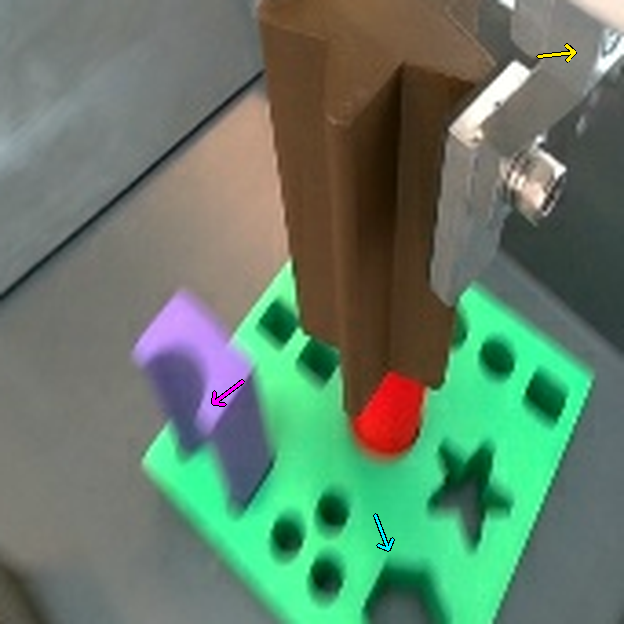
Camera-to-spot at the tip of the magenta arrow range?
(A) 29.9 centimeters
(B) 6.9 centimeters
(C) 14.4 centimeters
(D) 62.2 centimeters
(A)

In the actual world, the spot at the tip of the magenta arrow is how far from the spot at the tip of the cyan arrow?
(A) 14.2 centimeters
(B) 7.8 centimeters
(A)

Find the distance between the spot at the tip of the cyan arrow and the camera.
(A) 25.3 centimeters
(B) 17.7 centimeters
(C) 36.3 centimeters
(C)

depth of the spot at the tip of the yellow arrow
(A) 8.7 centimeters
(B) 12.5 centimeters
(A)

